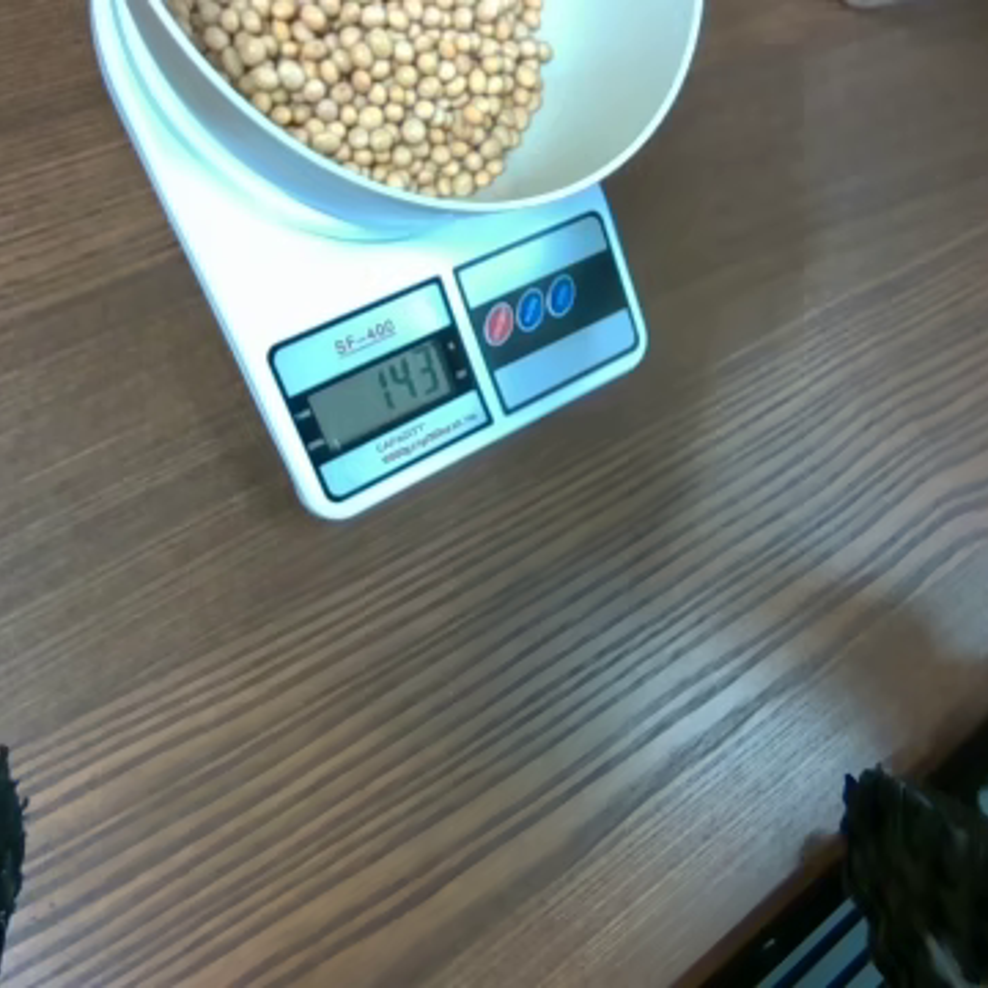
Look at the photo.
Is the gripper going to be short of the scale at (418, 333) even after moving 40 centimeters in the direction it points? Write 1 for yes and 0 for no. 0
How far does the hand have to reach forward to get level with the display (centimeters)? 21.6
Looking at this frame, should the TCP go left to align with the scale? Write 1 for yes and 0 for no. 1
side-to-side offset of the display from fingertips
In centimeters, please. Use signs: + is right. -1.8
